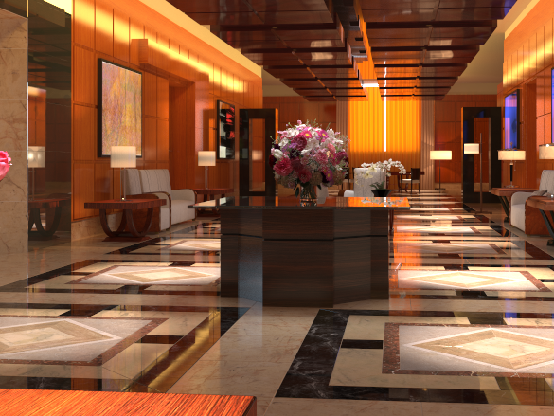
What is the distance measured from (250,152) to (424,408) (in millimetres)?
19189

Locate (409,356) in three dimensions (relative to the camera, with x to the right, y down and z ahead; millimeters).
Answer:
(721, 805, 4589)

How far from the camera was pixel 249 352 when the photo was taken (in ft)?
15.5

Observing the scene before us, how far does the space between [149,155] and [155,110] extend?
93cm

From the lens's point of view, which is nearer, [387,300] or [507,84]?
[387,300]

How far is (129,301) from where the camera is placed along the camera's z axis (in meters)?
6.45

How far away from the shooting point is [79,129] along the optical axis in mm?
11612

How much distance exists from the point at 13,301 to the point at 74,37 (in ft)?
19.1

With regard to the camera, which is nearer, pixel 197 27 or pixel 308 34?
pixel 308 34

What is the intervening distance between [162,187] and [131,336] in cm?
944

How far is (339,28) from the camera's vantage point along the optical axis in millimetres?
14585

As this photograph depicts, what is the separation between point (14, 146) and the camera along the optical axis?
993 cm

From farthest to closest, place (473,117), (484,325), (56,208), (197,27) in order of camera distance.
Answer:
(473,117) > (197,27) > (56,208) > (484,325)

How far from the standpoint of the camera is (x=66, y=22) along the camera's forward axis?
36.0 feet

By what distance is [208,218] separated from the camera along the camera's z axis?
52.2 ft

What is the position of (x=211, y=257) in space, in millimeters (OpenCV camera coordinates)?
(-725, 544, 9417)

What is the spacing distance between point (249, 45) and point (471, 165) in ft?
27.3

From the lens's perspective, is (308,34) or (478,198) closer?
(308,34)

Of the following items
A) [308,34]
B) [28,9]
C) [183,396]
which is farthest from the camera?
[308,34]

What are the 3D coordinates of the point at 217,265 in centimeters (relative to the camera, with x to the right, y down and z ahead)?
(-61, 59, 864)

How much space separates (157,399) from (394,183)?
31.9 metres

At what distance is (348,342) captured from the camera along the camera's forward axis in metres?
4.96

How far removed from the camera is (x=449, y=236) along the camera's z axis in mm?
11938
